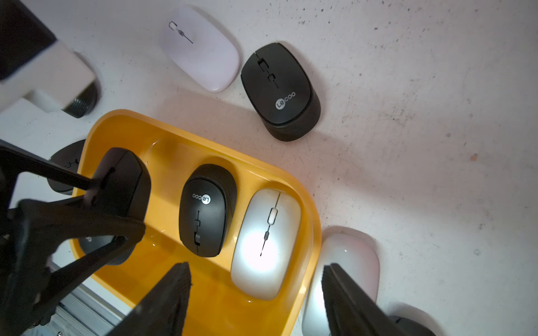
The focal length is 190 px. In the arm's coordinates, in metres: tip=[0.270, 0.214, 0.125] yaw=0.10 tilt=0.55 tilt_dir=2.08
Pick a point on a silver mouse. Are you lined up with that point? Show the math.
Silver mouse: at (271, 221)
Spot straight below the gripper: (284, 226)
Gap right in the picture ≈ -0.013 m
Gap up in the picture ≈ 0.004 m
Picture right, in the arm's axes = (cos(yaw), sin(yaw)) = (cos(0.10), sin(0.10)) = (0.995, 0.100)
Picture up, in the arm's axes = (-sin(yaw), cos(yaw)) = (-0.100, 0.995)
Move = gap right × picture right + gap up × picture up = -0.013 × (0.995, 0.100) + 0.004 × (-0.100, 0.995) = (-0.013, 0.003) m
New position = tip + move = (0.270, 0.214) + (-0.013, 0.003) = (0.257, 0.217) m
Length of the move = √((-0.013)² + 0.003²) = 0.013 m
Lined up (within 0.02 m)? 0.013 < 0.02, so yes
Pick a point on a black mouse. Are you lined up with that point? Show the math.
Black mouse: at (277, 85)
Spot straight below the gripper: (284, 226)
Gap right in the picture ≈ -0.006 m
Gap up in the picture ≈ 0.128 m
Picture right, in the arm's axes = (cos(yaw), sin(yaw)) = (cos(0.10), sin(0.10)) = (0.995, 0.100)
Picture up, in the arm's axes = (-sin(yaw), cos(yaw)) = (-0.100, 0.995)
Move = gap right × picture right + gap up × picture up = -0.006 × (0.995, 0.100) + 0.128 × (-0.100, 0.995) = (-0.019, 0.127) m
New position = tip + move = (0.270, 0.214) + (-0.019, 0.127) = (0.251, 0.341) m
Length of the move = √((-0.019)² + 0.127²) = 0.128 m
Lined up (within 0.02 m)? 0.128 ≥ 0.02, so no
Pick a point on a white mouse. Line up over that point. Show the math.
White mouse: at (193, 42)
Spot straight below the gripper: (284, 226)
Gap right in the picture ≈ -0.116 m
Gap up in the picture ≈ 0.201 m
Picture right, in the arm's axes = (cos(yaw), sin(yaw)) = (cos(0.10), sin(0.10)) = (0.995, 0.100)
Picture up, in the arm's axes = (-sin(yaw), cos(yaw)) = (-0.100, 0.995)
Move = gap right × picture right + gap up × picture up = -0.116 × (0.995, 0.100) + 0.201 × (-0.100, 0.995) = (-0.136, 0.188) m
New position = tip + move = (0.270, 0.214) + (-0.136, 0.188) = (0.134, 0.402) m
Length of the move = √((-0.136)² + 0.188²) = 0.232 m
Lined up before moving (within 0.02 m)? 0.232 ≥ 0.02, so no
